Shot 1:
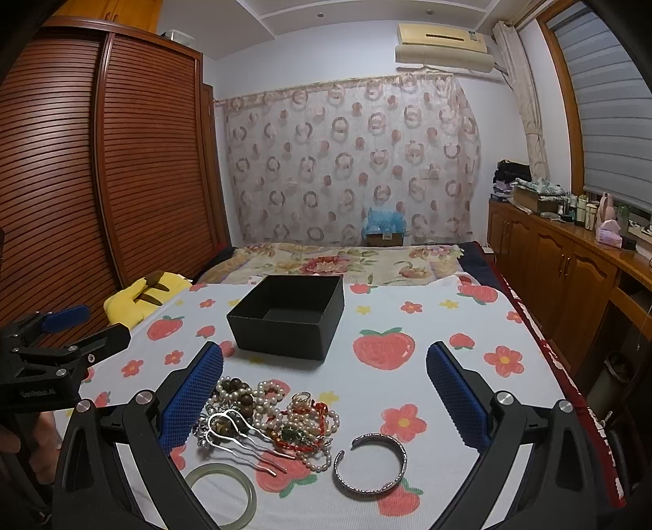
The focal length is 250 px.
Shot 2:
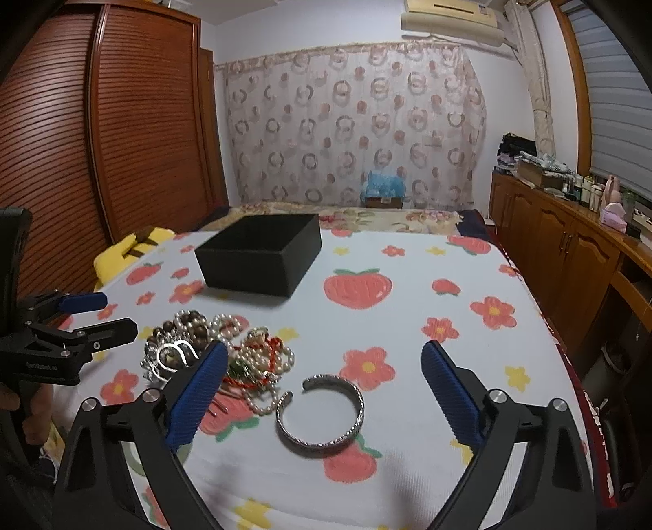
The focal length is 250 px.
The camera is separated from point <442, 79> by 55.5 inches.
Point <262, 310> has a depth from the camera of 10.5 inches.
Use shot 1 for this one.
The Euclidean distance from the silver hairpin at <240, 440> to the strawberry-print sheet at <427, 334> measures 10.4 inches.
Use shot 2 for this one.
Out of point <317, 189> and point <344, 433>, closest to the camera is point <344, 433>.
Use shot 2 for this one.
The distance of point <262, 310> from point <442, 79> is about 88.4 inches.
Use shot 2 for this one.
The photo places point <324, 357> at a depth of 8.1 inches.
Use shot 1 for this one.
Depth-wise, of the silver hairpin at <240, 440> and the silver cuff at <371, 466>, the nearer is the silver cuff.
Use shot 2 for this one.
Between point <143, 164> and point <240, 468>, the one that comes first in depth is point <240, 468>.
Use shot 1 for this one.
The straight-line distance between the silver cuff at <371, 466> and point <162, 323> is 17.1 inches.
